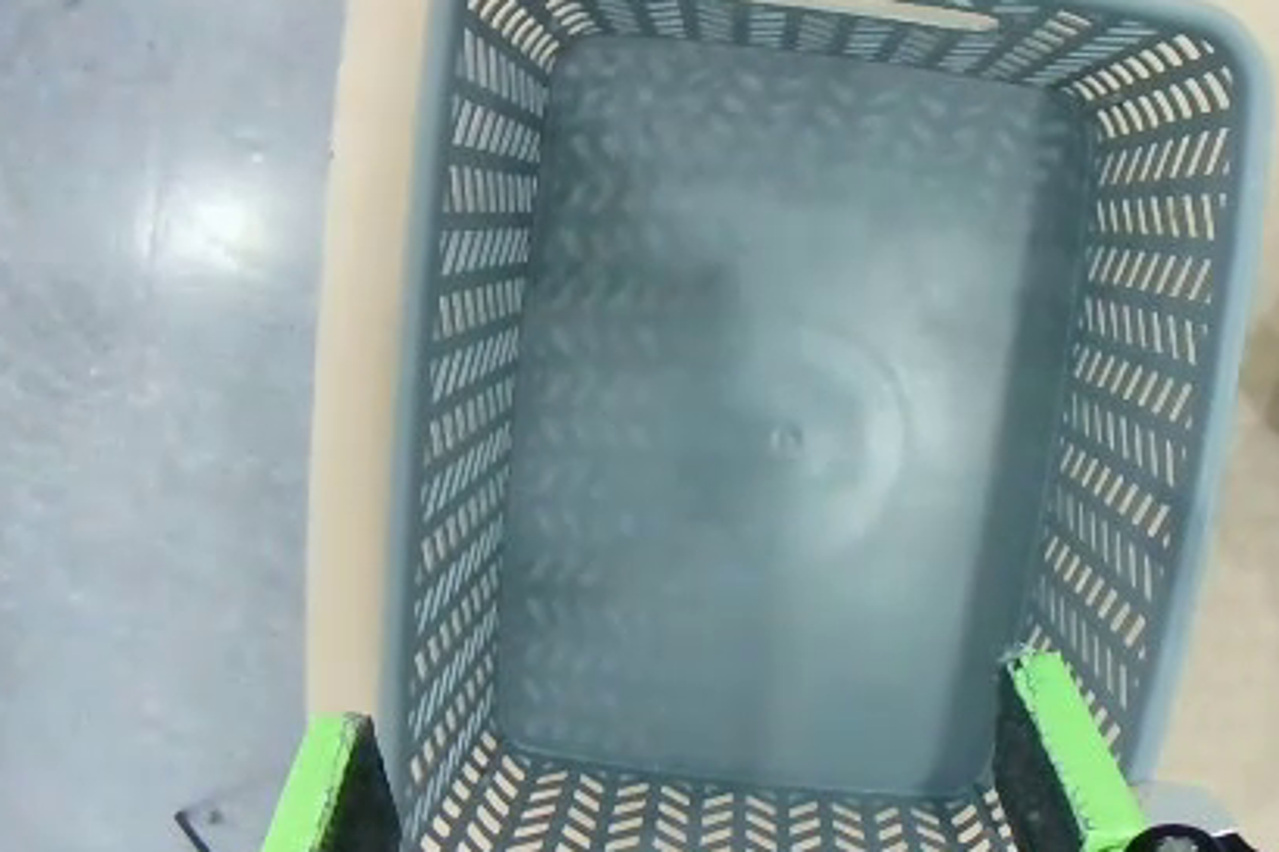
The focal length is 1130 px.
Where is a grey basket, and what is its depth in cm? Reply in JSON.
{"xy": [828, 254], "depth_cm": 40.1}
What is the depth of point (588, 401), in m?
0.412
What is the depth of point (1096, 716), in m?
0.329
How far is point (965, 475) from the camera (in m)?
0.412
